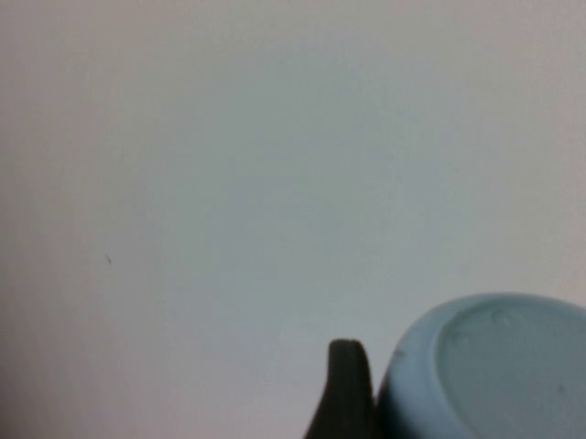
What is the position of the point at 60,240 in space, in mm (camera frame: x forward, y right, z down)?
(562, -227, 13)

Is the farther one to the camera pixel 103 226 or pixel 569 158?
pixel 103 226

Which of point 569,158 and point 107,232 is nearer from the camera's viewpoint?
point 569,158

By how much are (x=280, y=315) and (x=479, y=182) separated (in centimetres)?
20.1

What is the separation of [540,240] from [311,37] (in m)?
0.23

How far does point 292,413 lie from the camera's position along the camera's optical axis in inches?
19.95

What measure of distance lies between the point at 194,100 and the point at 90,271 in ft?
0.69

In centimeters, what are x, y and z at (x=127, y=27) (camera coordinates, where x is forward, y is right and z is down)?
(48.7, -13.8, -17.4)

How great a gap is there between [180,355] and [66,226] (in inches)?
6.79

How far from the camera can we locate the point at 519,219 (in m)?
0.41

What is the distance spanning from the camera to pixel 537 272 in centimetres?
40.9

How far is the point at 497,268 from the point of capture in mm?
418

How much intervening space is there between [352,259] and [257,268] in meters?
0.09

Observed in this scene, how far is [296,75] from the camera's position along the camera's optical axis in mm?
443

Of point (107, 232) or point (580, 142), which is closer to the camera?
point (580, 142)

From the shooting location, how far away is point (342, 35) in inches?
16.72

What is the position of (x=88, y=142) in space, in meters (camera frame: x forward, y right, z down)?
(0.525, -0.187, -0.080)

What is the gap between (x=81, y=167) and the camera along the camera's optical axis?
53.4 centimetres

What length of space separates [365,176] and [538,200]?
126mm

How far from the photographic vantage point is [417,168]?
42.4 centimetres

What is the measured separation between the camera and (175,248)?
51.5 centimetres
